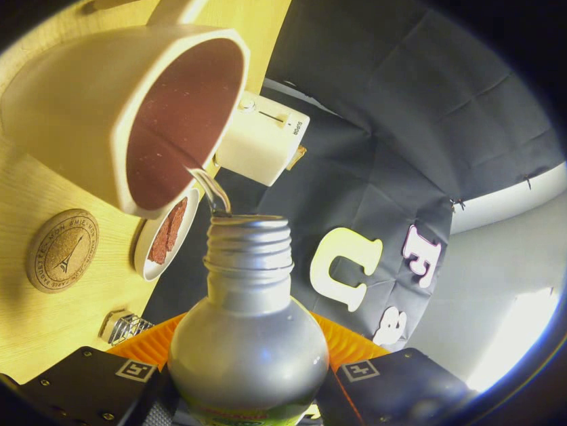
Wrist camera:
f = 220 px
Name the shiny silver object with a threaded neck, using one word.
Bottle
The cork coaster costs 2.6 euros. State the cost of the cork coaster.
The cork coaster costs 2.6 euros.
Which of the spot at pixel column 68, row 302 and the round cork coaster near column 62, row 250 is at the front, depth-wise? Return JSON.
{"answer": "round cork coaster near column 62, row 250"}
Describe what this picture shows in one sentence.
A gripper holds a silver metal bottle beneath a tilted white container with a reddish-brown inside, beside a wooden surface with a cork coaster and a white dish, with a black backdrop behind.
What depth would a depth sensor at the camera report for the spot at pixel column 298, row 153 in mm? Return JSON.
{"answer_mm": 456}
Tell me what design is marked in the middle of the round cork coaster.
An Eiffel Tower-like design
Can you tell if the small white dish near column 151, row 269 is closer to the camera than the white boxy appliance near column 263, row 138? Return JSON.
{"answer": true}
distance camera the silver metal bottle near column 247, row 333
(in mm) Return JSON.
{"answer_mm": 66}
